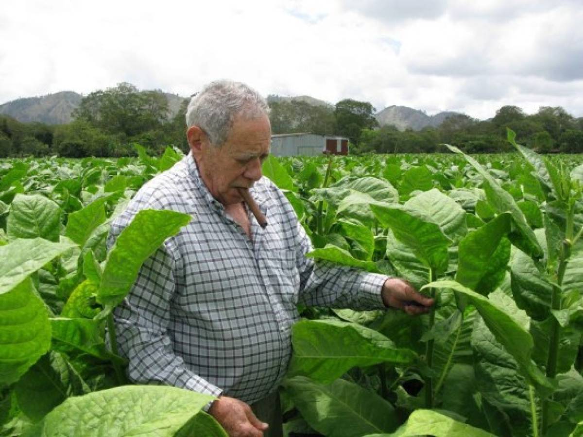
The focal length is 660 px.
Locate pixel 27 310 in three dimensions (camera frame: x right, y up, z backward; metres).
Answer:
(-0.44, -0.15, -1.10)

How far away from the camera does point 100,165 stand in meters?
8.23

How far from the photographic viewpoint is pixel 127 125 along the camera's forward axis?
7862 centimetres

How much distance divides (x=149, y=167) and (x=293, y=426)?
12.4 ft

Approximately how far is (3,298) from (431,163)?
29.1 ft

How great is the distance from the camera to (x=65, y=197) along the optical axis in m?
4.25

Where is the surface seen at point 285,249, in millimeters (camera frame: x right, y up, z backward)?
(-23, -117, -2451)

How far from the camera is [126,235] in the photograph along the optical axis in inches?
59.1

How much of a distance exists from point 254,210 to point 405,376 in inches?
30.5

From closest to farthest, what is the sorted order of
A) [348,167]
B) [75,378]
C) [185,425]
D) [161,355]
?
1. [185,425]
2. [75,378]
3. [161,355]
4. [348,167]

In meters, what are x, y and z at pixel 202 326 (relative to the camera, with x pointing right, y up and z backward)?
(-0.29, -0.35, -2.12)

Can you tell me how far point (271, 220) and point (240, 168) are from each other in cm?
30

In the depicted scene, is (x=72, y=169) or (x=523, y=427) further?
(x=72, y=169)

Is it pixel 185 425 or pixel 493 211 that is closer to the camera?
pixel 185 425

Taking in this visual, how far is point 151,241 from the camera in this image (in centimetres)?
153

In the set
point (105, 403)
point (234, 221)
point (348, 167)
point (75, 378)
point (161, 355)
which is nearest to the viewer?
point (105, 403)

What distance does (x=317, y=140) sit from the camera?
206 ft

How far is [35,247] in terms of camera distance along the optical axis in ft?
3.59

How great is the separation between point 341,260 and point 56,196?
2991 millimetres

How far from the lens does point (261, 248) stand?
7.66 ft

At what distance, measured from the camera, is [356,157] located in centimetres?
2084

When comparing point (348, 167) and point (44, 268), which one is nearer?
point (44, 268)

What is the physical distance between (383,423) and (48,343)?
3.48 feet
